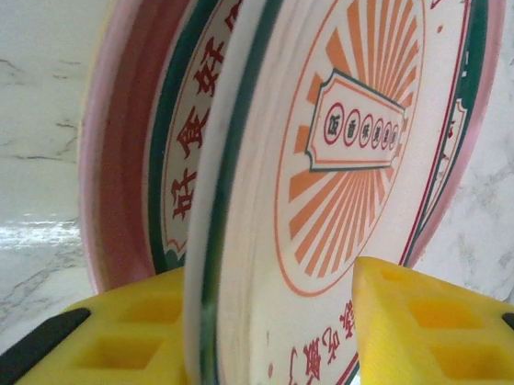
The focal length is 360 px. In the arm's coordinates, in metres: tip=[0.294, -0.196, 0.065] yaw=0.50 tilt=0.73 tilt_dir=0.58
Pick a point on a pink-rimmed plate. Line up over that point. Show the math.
Pink-rimmed plate: pixel (139, 128)
Where the gripper would land: (200, 194)
Gap right in the image ≈ -0.024 m
Gap up in the image ≈ 0.041 m
Image right, in the arm's axes = (cos(yaw), sin(yaw)) = (cos(0.50), sin(0.50)) = (0.878, 0.479)
Image up, in the arm's axes = (-sin(yaw), cos(yaw)) = (-0.479, 0.878)
Move = gap right × image right + gap up × image up = -0.024 × (0.878, 0.479) + 0.041 × (-0.479, 0.878) = (-0.041, 0.025) m
Goal = tip + move = (0.294, -0.196) + (-0.041, 0.025) = (0.253, -0.171) m
Length of the move = √((-0.041)² + 0.025²) = 0.048 m
Lined up before moving (within 0.02 m)? 0.048 ≥ 0.02, so no
